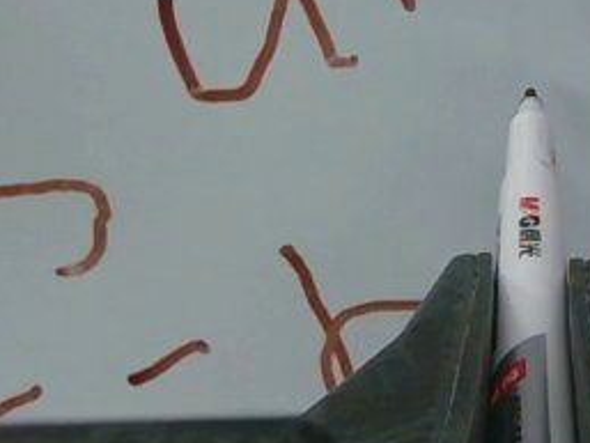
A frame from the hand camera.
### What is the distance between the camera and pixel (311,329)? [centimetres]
The depth of pixel (311,329) is 21.4cm.

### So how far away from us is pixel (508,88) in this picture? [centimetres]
Measured from the camera, pixel (508,88) is 19.5cm away.

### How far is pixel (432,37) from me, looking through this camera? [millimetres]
From the viewpoint of this photo, pixel (432,37) is 196mm away.

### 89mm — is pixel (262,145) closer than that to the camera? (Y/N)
N

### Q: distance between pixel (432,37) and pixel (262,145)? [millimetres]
Straight-line distance, pixel (432,37) to pixel (262,145): 41mm.

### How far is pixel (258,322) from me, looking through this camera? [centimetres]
The distance from the camera to pixel (258,322) is 21.6cm.

